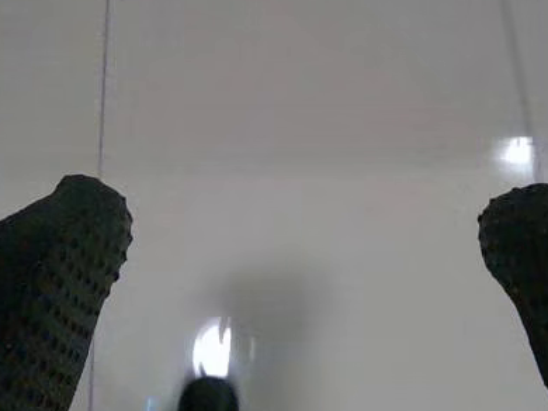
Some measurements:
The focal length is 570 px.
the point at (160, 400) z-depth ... 65.4 centimetres.
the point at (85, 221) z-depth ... 8.9 centimetres.
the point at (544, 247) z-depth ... 8.6 centimetres.
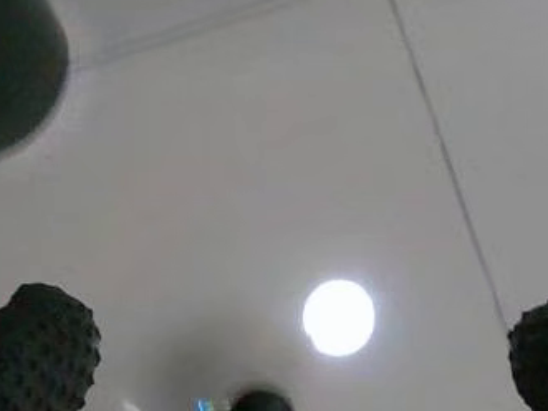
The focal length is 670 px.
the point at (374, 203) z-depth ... 65.2 centimetres.
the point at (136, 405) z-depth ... 63.5 centimetres.
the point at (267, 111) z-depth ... 67.0 centimetres.
